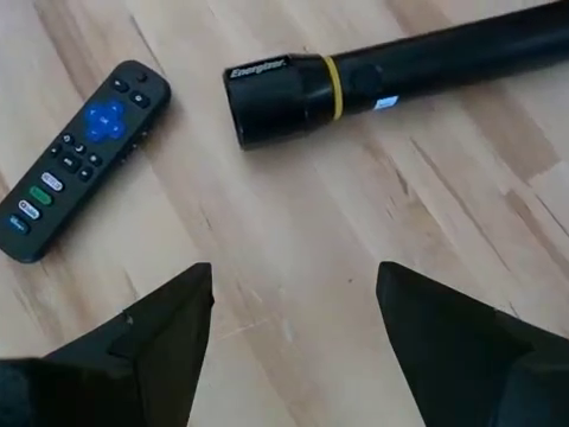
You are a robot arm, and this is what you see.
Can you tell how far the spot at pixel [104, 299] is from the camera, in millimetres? Around 226 millimetres
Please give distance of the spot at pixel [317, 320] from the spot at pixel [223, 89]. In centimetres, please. Around 15.8 centimetres
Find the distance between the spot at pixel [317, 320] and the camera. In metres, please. Around 0.225 metres
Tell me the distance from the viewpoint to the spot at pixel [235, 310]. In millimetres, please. Around 225 millimetres
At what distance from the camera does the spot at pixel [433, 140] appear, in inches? Around 9.7 inches
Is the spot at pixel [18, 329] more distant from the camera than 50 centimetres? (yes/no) No
